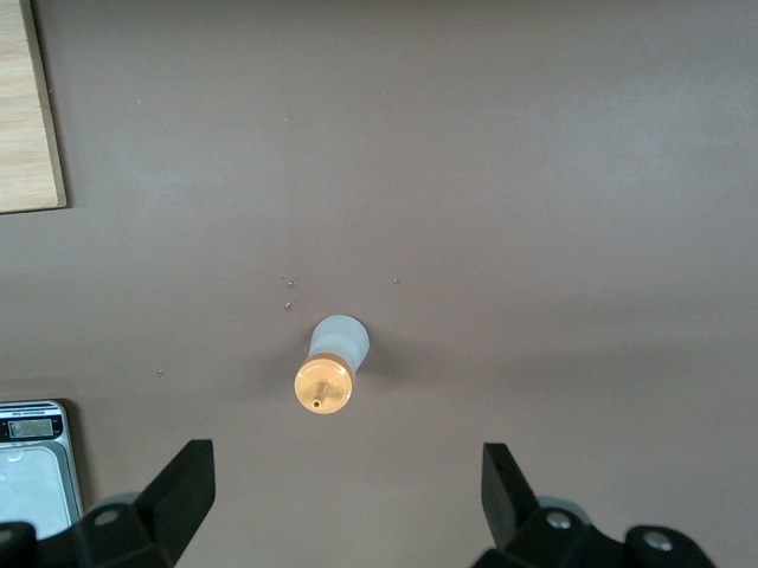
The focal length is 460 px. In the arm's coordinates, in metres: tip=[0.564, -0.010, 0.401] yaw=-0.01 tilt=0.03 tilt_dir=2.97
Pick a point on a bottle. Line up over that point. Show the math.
Bottle: at (329, 368)
Going straight down, the gripper lands at: (379, 297)
Error right in the picture: about -0.041 m
Error up in the picture: about -0.041 m
Picture right, in the arm's axes = (cos(yaw), sin(yaw)) = (cos(-0.01), sin(-0.01)) = (1.000, -0.010)
Picture up, in the arm's axes = (-sin(yaw), cos(yaw)) = (0.010, 1.000)
Move = error right * picture right + error up * picture up = -0.041 * (1.000, -0.010) + (-0.041) * (0.010, 1.000) = (-0.041, -0.041) m
New position = tip + move = (0.564, -0.010) + (-0.041, -0.041) = (0.523, -0.051) m
Distance to move = sqrt((-0.041)^2 + (-0.041)^2) = 0.058 m
Lined up already (within 0.02 m)? 0.058 >= 0.02, so no
